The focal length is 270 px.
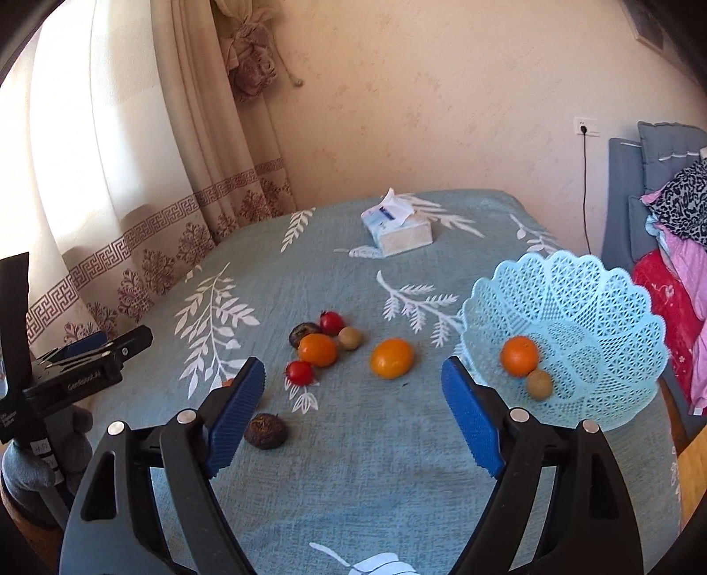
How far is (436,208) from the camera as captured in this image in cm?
55.1

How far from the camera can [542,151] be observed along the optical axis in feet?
3.006

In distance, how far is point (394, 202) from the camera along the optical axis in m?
0.482

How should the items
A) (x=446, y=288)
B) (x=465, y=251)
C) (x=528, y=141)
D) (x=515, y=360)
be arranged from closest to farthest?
(x=515, y=360) → (x=446, y=288) → (x=465, y=251) → (x=528, y=141)

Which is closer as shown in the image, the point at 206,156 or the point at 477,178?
the point at 206,156

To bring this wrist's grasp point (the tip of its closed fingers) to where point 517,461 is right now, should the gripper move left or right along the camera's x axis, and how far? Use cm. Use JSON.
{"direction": "right", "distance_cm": 4.3}

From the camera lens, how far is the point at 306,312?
1.245 ft

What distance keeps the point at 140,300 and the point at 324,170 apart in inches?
38.49

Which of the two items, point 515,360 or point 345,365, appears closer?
point 515,360

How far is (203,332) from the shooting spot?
1.291ft

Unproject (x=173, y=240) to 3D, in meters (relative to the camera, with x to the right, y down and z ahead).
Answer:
(-0.494, -0.138, 0.634)

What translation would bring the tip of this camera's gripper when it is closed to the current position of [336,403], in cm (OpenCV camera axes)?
(-1.4, 7.3, 11.9)

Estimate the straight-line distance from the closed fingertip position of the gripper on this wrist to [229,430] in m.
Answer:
0.068

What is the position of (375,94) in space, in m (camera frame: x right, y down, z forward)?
(0.107, -0.840, 0.948)

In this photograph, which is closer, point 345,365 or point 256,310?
point 345,365

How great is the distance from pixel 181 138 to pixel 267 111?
0.588 metres

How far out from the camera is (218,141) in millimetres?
751

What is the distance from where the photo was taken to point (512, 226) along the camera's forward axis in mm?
435

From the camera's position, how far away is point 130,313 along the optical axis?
1.534ft

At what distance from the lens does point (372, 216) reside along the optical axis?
1.614ft

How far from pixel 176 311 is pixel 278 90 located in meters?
1.105

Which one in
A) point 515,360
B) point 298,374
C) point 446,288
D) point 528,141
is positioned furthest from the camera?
point 528,141

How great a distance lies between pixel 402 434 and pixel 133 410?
1.187ft

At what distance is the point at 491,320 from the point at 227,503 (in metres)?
0.310

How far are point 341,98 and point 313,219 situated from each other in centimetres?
75.6

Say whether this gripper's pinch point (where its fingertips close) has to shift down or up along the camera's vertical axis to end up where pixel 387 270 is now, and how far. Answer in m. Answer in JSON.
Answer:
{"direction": "up", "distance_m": 0.068}

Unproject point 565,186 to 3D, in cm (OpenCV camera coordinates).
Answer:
(107.5, -51.9, 96.7)
